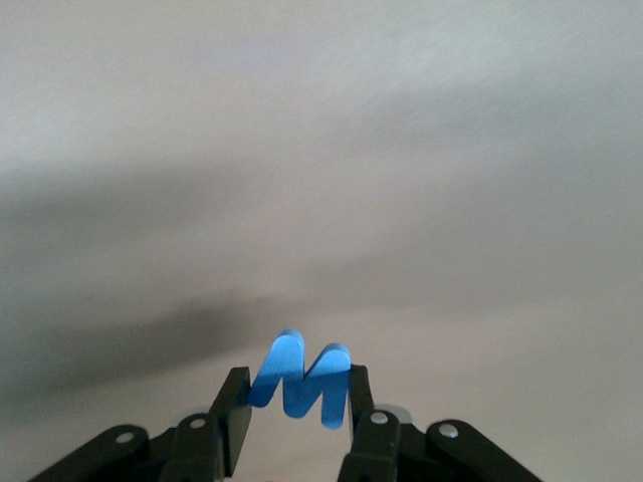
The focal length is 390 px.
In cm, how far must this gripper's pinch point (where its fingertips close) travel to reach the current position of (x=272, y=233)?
9.7

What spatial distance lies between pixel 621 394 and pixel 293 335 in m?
0.319

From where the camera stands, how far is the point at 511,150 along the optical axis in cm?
24.2

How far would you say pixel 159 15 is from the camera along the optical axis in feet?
0.635

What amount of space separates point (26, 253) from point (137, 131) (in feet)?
0.306

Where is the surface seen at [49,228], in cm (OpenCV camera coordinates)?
(-15.1, -0.8, 21.2)

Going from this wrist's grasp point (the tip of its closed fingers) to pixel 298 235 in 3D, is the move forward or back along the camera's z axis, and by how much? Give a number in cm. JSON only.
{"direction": "forward", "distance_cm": 7.2}

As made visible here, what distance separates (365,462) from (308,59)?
0.194 meters

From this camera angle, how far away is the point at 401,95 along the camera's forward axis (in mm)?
223

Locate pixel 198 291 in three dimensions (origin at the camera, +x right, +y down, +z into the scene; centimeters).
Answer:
(-7.6, 3.0, 23.5)

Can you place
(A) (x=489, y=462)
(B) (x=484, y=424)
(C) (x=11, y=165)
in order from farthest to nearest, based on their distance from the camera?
(B) (x=484, y=424) → (C) (x=11, y=165) → (A) (x=489, y=462)

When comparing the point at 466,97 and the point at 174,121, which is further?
the point at 466,97

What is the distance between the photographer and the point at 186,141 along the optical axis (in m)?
0.211

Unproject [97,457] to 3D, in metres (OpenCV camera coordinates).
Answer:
(-0.057, 0.055, 0.098)

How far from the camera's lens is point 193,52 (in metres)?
0.200

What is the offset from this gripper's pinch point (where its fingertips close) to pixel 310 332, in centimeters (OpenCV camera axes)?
(0.3, -0.1, 9.1)

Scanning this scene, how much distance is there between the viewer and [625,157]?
0.839 feet

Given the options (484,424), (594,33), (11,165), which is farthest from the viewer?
(484,424)

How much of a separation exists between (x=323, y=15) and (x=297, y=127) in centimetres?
5.9

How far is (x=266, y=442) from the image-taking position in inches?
10.78

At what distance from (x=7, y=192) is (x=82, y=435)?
0.523ft

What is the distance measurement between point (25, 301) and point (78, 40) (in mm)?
146

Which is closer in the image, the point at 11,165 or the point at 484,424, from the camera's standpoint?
the point at 11,165

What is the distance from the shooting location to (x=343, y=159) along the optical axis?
0.746 ft

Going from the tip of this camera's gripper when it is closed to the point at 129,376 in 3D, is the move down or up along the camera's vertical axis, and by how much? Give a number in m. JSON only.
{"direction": "down", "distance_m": 0.025}

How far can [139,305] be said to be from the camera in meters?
0.232

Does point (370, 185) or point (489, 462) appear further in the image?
point (370, 185)
